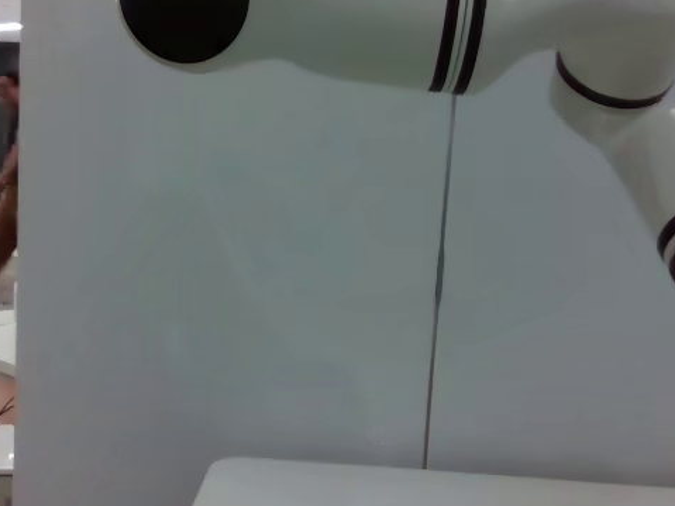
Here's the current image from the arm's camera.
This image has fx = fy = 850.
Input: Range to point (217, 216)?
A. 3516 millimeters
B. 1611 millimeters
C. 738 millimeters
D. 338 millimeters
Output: C
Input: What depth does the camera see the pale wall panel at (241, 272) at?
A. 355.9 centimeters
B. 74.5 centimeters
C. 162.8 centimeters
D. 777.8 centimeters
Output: B
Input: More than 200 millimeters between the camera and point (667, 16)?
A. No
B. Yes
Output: B
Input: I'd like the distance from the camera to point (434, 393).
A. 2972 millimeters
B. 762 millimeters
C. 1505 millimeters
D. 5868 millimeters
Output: B
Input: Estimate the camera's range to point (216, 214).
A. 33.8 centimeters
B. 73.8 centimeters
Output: B
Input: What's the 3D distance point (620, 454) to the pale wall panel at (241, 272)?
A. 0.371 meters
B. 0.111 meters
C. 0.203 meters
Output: A
